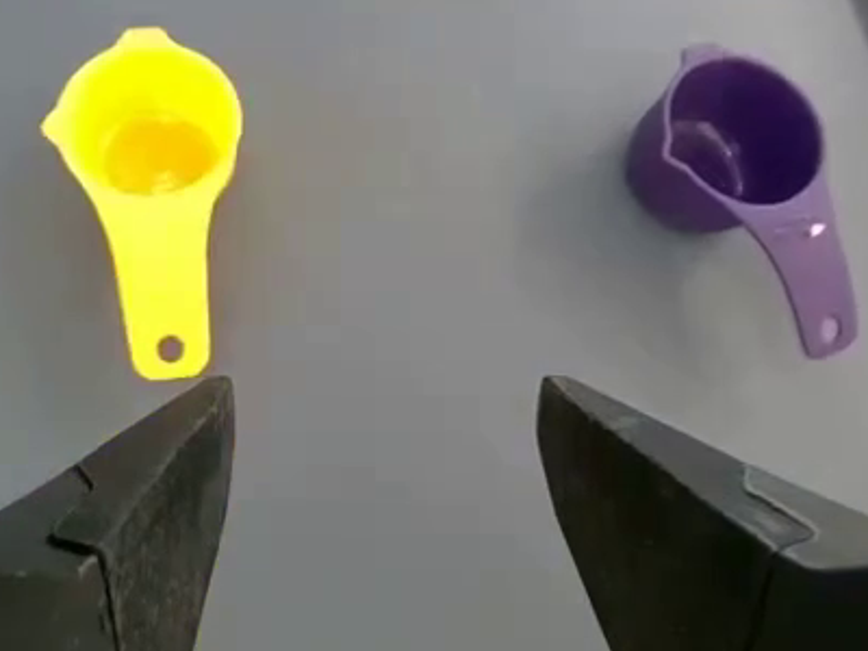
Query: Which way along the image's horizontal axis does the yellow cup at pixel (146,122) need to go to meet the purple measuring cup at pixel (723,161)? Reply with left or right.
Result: right
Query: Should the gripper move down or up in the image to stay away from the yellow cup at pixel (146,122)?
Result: down
